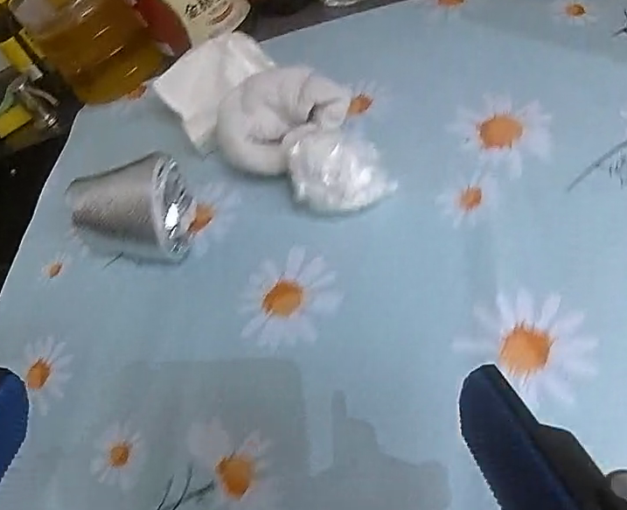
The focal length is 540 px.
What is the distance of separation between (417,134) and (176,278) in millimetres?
178

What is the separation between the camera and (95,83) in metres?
0.486

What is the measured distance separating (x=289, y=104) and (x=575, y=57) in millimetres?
196

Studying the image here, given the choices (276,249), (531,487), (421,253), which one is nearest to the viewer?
(531,487)

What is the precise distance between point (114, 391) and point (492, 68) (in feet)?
1.045

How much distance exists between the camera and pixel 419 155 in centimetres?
31.6

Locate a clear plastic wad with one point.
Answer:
[338, 171]

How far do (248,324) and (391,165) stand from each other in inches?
4.98

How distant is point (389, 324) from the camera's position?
0.265 meters

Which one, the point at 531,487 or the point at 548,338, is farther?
the point at 548,338

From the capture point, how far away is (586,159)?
27.0 centimetres

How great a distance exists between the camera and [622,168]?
0.845 feet

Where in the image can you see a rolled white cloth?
[273, 119]

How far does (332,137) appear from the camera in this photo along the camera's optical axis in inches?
11.49

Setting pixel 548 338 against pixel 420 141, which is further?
pixel 420 141

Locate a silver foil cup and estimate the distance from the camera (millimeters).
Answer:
(133, 206), 312 millimeters

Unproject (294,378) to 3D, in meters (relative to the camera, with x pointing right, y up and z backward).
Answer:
(-0.009, -0.062, -0.268)

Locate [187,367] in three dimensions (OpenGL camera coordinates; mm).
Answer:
(-70, -64, -294)

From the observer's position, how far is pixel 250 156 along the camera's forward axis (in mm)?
322

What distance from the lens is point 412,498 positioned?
215 millimetres
